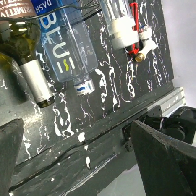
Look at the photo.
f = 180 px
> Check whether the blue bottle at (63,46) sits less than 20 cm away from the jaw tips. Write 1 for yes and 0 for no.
1
